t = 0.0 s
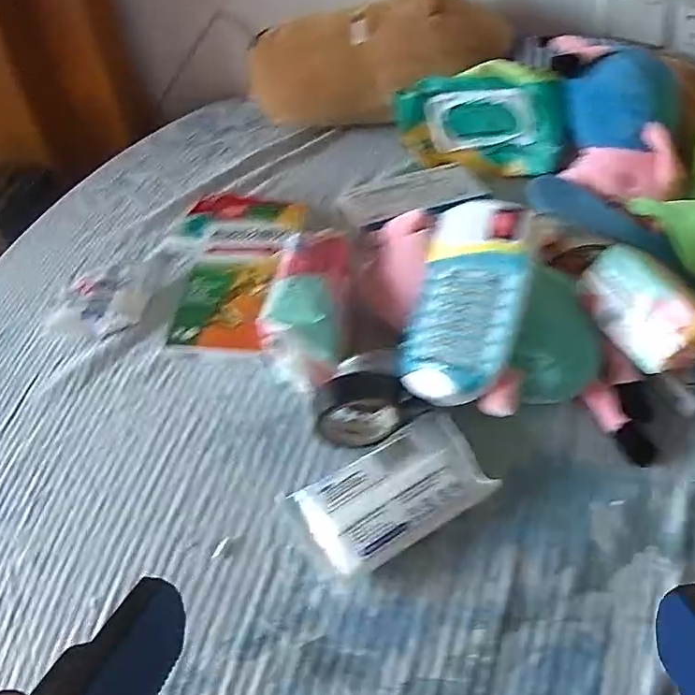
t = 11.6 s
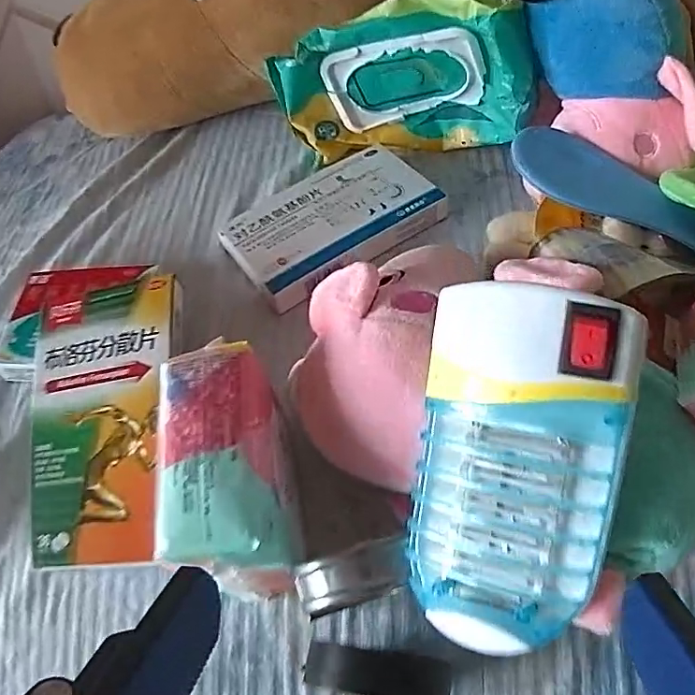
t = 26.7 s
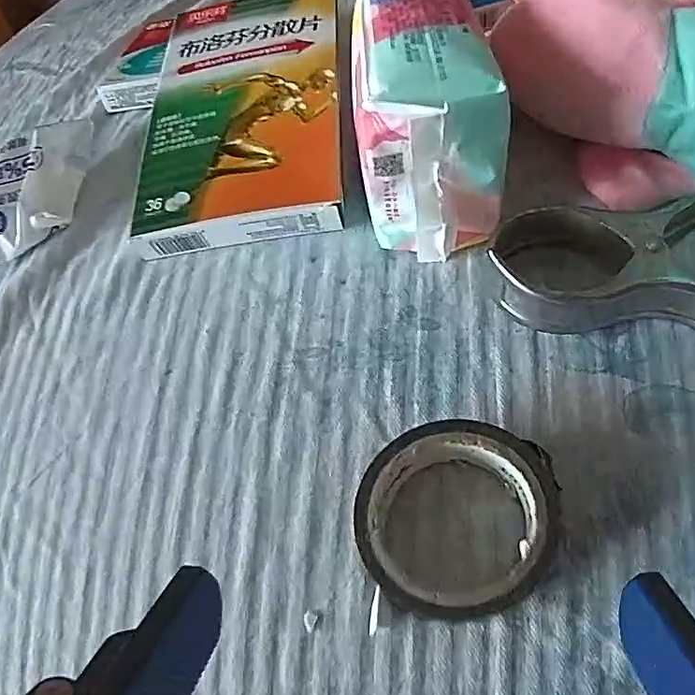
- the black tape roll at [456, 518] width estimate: 6 cm
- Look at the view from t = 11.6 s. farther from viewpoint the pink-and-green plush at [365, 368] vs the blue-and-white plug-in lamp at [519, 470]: the pink-and-green plush
